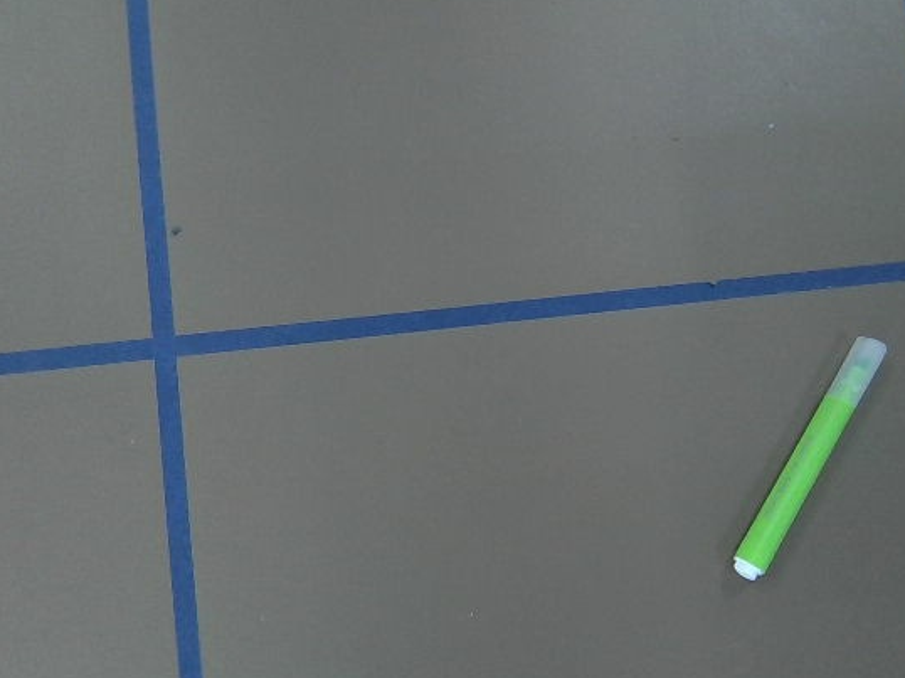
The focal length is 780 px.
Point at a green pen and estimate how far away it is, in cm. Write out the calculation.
Position in the image: (799, 475)
Edge pixels: (743, 575), (872, 341)
Apparent size = sqrt((872 - 743)^2 + (575 - 341)^2) = 267 px
Physical size ≈ 13.4 cm
Distance = focal length * physical size / apparent size = 780 * 13.4 / 267 = 39.1 cm
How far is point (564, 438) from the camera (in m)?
0.383
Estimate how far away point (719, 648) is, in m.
0.381
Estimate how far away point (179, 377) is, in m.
0.371
